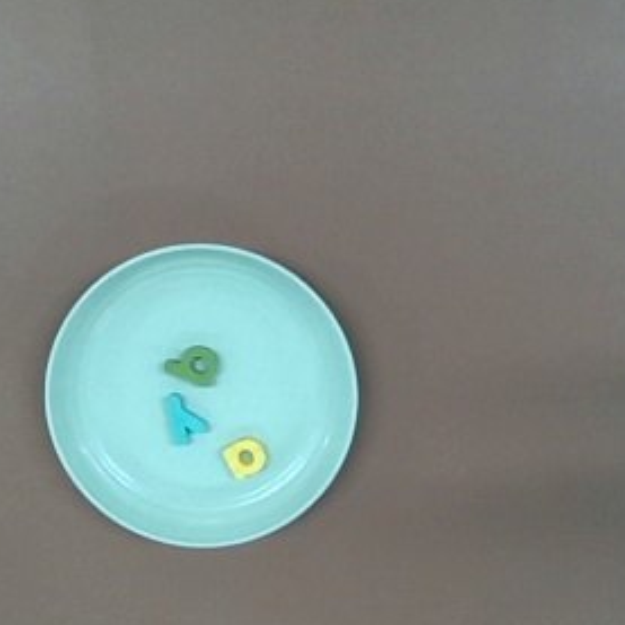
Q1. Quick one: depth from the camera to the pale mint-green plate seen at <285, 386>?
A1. ~0.573 meters.

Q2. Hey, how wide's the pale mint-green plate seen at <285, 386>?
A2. ~0.199 meters.

